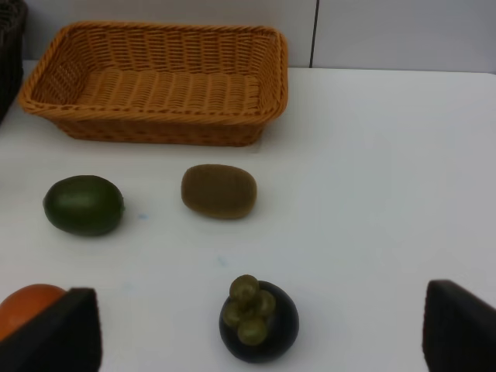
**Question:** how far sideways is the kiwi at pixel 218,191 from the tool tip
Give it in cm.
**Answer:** 3.2 cm to the left

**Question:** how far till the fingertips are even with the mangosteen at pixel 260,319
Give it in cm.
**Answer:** ~18.6 cm

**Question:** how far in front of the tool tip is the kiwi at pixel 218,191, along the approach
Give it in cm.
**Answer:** ~32.1 cm

